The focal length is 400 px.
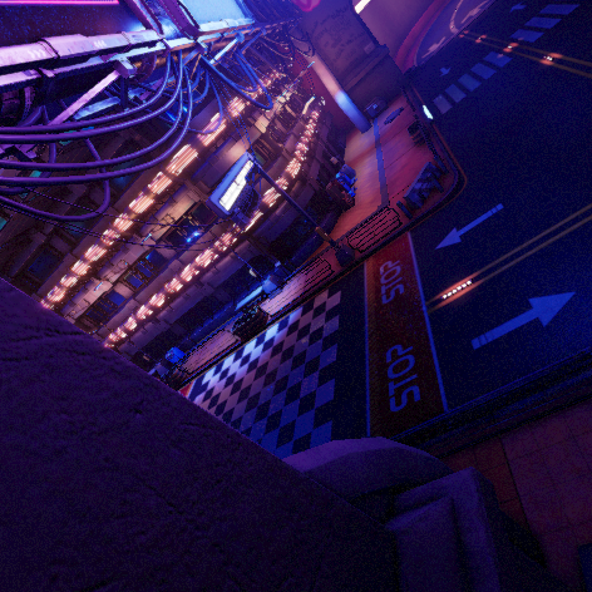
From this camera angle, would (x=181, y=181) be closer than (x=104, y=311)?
Yes

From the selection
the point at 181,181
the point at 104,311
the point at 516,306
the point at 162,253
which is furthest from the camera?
the point at 104,311

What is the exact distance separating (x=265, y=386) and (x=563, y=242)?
13268 millimetres

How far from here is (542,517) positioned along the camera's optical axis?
7.09 metres

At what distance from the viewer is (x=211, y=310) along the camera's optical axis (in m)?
29.4

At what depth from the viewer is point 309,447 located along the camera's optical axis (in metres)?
13.7

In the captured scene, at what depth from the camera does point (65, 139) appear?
6.98 metres

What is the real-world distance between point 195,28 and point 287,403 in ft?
42.8

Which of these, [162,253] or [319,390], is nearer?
[319,390]

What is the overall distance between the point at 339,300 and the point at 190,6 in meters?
12.4

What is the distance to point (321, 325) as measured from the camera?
18.5 m

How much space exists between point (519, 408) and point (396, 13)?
60.1 m

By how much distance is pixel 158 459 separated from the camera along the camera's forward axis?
9.08 feet

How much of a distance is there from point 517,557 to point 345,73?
40.7 m

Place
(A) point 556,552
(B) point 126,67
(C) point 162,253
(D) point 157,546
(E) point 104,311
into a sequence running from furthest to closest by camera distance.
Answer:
(E) point 104,311 → (C) point 162,253 → (B) point 126,67 → (A) point 556,552 → (D) point 157,546

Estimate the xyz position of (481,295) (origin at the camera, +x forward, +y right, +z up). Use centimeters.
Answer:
(1196, 578, 4)

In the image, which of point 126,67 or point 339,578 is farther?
point 126,67

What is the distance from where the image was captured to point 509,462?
811 centimetres

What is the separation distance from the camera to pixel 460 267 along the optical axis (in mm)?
13535

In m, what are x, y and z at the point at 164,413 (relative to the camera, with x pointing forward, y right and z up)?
(2.96, -0.89, -0.80)

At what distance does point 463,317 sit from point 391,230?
7.90m

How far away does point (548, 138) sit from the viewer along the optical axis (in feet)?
47.3

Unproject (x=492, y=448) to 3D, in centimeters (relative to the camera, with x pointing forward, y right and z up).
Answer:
(857, 430, -329)
